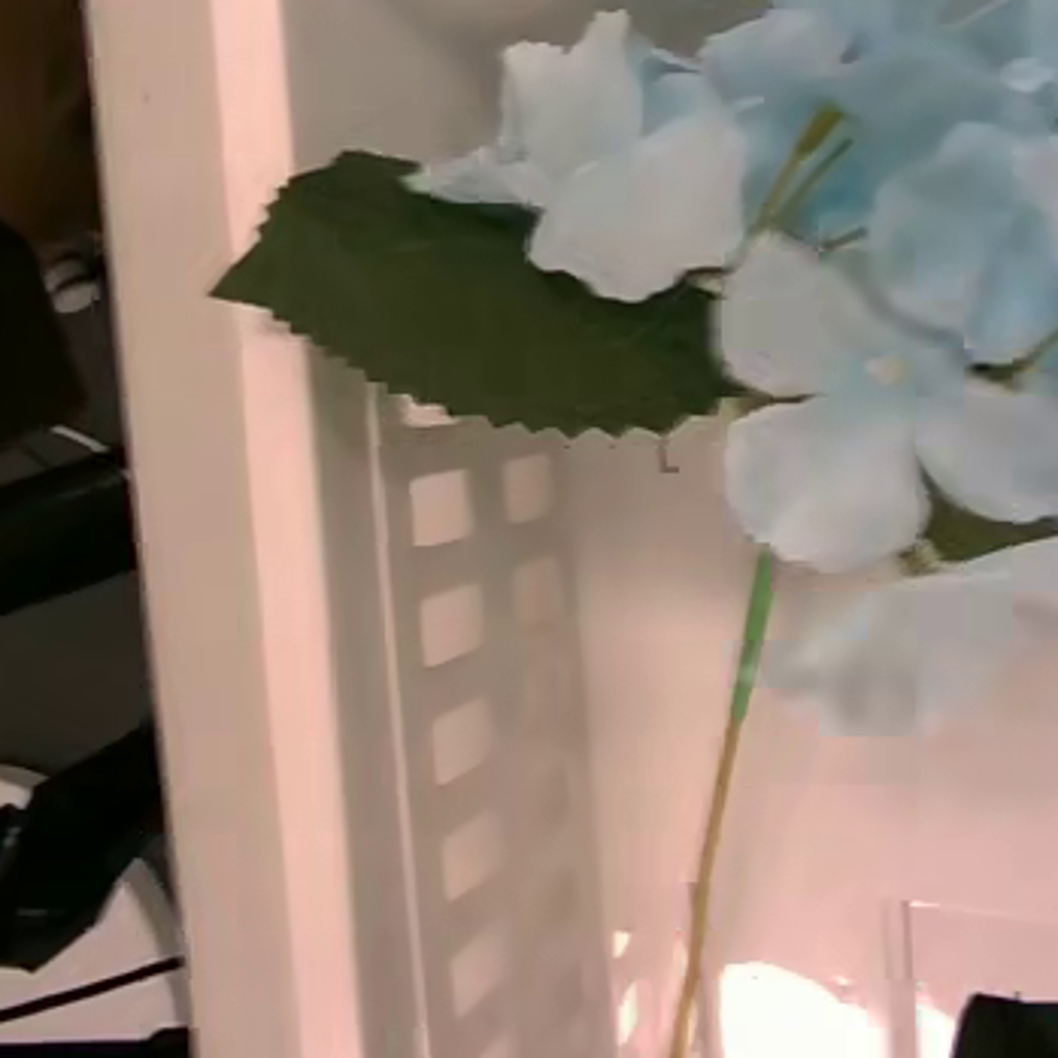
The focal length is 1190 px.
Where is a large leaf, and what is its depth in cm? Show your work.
Position in the image: (456, 307)
Endpoints: (445, 406), (525, 220)
Size in pixels = sqrt((525 - 445)**2 + (406 - 220)**2) = 202 px
Physical size ~ 3.5 cm
Distance = focal length * physical size / size in pixels = 1190 * 3.5 / 202 = 20.6 cm
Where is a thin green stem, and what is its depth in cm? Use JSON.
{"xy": [759, 604], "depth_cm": 28.2}
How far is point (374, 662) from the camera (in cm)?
23.3
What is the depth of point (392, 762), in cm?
23.6
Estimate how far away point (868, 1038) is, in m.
0.284
